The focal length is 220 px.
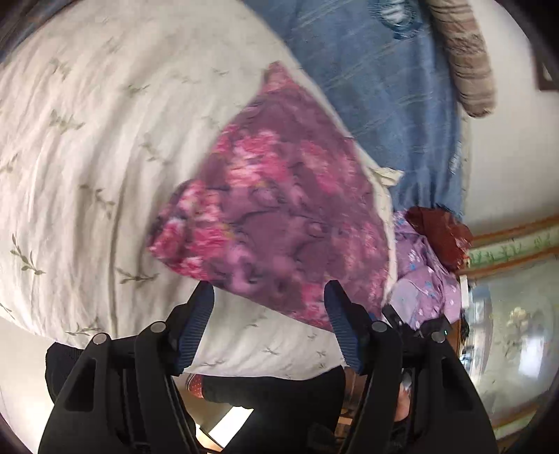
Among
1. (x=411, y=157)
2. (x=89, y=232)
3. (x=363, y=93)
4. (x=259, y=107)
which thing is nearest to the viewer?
(x=89, y=232)

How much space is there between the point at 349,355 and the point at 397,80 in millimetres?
613

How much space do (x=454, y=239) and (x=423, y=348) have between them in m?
0.82

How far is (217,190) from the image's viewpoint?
5.55 inches

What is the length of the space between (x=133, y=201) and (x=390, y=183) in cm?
66.7

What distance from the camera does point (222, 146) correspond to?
0.15 m

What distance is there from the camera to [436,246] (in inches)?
25.98

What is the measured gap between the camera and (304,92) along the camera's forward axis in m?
0.24

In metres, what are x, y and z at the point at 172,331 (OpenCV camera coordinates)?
(-0.040, 0.040, 0.072)

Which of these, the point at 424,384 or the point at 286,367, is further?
the point at 286,367

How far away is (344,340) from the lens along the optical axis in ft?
0.27

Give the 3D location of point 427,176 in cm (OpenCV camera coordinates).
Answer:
(54.7, -18.7, 59.7)

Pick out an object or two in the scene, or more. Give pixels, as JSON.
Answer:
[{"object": "garment", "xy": [280, 216]}]

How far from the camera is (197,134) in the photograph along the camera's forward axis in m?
0.14

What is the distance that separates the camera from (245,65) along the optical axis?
194 millimetres

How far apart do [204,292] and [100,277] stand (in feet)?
0.19

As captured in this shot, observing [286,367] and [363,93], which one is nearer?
[286,367]

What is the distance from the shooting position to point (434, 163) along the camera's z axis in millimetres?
557
